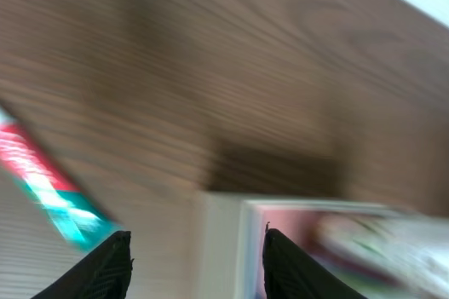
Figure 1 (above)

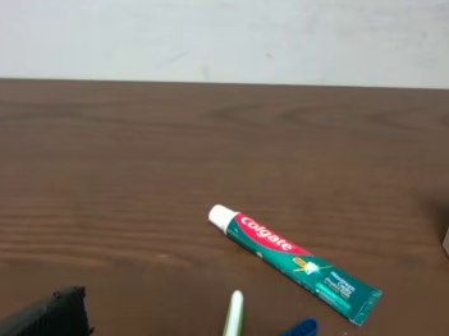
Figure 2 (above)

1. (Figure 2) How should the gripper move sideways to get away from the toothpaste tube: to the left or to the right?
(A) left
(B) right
A
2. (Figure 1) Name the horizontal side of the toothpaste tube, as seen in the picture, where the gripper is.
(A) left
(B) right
B
